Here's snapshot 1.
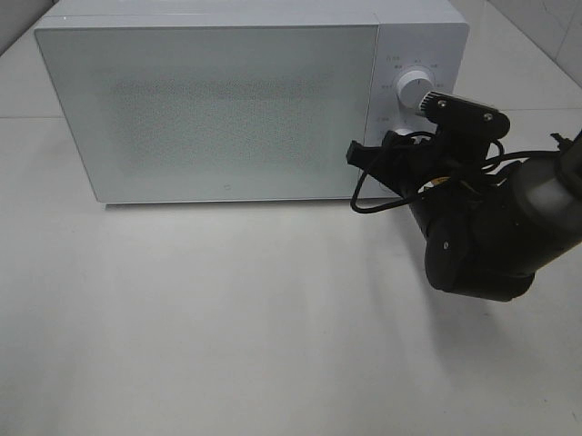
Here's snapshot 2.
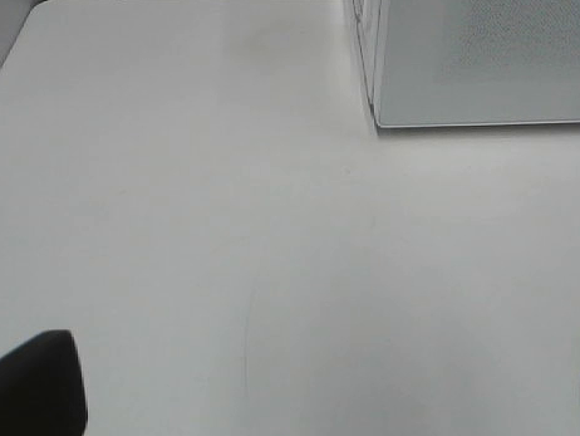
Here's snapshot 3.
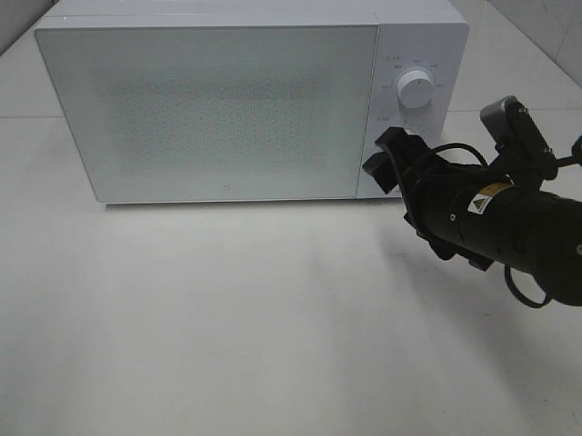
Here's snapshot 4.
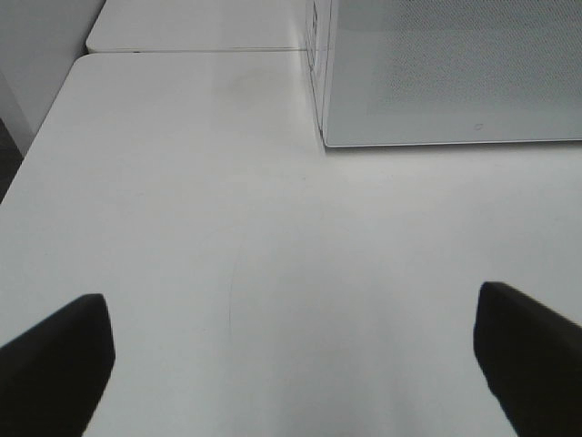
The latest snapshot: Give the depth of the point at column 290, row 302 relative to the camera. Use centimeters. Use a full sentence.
The photo places the point at column 290, row 302 at a depth of 41.3 cm.

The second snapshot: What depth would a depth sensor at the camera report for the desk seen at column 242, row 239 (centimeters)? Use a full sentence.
The desk seen at column 242, row 239 sits 47.6 cm from the camera.

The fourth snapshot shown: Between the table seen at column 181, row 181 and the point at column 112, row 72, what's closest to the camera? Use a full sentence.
Out of the table seen at column 181, row 181 and the point at column 112, row 72, closest to the camera is the table seen at column 181, row 181.

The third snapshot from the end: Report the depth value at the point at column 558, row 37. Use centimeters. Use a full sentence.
From where the picture was taken, the point at column 558, row 37 is about 46.2 cm away.

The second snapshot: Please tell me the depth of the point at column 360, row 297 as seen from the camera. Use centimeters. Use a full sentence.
The camera is separated from the point at column 360, row 297 by 43.7 cm.

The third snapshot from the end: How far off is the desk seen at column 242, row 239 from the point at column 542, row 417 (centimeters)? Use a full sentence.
The segment joining the point at column 542, row 417 and the desk seen at column 242, row 239 has a length of 23.9 cm.

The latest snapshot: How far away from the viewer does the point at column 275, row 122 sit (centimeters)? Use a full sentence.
In camera coordinates, the point at column 275, row 122 has a depth of 59.4 cm.

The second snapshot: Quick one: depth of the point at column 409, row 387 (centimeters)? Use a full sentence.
The point at column 409, row 387 appears at a camera distance of 39.1 cm.

